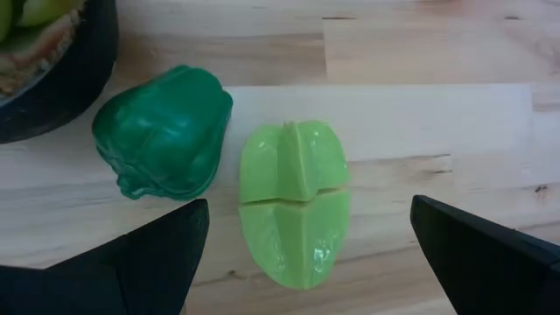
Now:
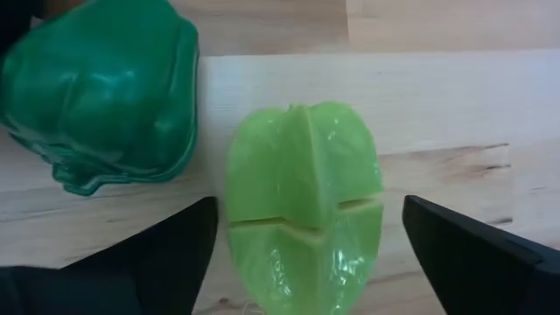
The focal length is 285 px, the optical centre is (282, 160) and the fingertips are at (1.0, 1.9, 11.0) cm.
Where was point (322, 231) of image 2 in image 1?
[305, 204]
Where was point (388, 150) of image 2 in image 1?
[358, 157]
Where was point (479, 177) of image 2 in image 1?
[429, 179]
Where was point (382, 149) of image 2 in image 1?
[354, 156]
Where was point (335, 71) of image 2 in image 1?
[317, 98]
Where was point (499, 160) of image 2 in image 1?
[444, 166]
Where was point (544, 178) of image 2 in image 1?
[479, 181]
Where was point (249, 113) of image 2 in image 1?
[255, 128]
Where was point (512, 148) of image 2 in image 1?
[453, 157]
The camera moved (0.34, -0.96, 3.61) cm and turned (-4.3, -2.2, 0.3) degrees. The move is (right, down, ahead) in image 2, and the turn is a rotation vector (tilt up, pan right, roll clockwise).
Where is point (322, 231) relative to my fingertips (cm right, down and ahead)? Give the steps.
Same point in image 1: (305, 204)
Lens distortion: small
With the camera's turn undone = (305, 204) rotated by (4.3, 2.2, -0.3) degrees = (316, 182)
Disparity in y = 182 - 231 = -49 px
Pixels from centre = 182 - 160 = 22 px
Depth = (focal length * move down - pixels from centre * move ahead) / disparity = (285 * (-0.96) - 22 * 3.61) / (-49) = (-273.6 - 79.42) / (-49) = -353.02 / (-49) = 7.2 cm
Right of the camera = (x - centre x) * depth / focal length = (322 - 282) * 7.2 / 285 = 1.0 cm
Down from the camera = (y - centre y) * depth / focal length = (231 - 160) * 7.2 / 285 = 1.8 cm
From the fingertips = (right, down, depth) - fingertips = (1.0, 1.8, 7.2) - (1.0, 1.9, 11.0) = (0.0, -0.1, -3.8) cm
Between the fingers? maybe
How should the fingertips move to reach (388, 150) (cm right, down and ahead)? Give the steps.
Same point in image 1: (358, 157)
Lens distortion: small
With the camera's turn undone = (358, 157) rotated by (4.3, 2.2, -0.3) degrees = (370, 135)
Disparity in x = 370 - 388 = -18 px
Pixels from centre = 370 - 282 = 88 px
Depth = (focal length * move right - pixels from centre * move ahead) / disparity = (285 * 0.34 - 88 * 3.61) / (-18) = (96.9 - 317.68) / (-18) = -220.78 / (-18) = 12.3 cm
Right of the camera = (x - centre x) * depth / focal length = (388 - 282) * 12.3 / 285 = 4.6 cm
Down from the camera = (y - centre y) * depth / focal length = (150 - 160) * 12.3 / 285 = -0.4 cm
From the fingertips = (right, down, depth) - fingertips = (4.6, -0.4, 12.3) - (1.0, 1.9, 11.0) = (3.6, -2.3, 1.3) cm
Between the fingers? no
